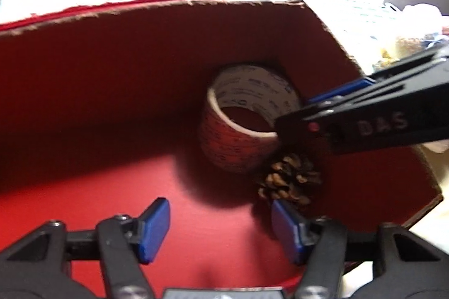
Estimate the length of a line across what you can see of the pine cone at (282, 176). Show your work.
Actual size ≈ 4.0 cm
Opposite edges: (268, 168), (309, 192)
Size in pixels = √((309 - 268)² + (192 - 168)²) = 48 px
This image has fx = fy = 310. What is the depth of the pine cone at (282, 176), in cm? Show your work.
Distance = focal length × actual size / size in pixels = 310 × 4.0 / 48 = 25.8 cm
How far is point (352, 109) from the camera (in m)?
0.108
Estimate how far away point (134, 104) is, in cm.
26.6
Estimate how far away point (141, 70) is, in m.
0.237
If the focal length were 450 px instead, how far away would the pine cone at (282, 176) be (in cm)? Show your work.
Distance = focal length × actual size / size in pixels = 450 × 4.0 / 48 = 37.5 cm
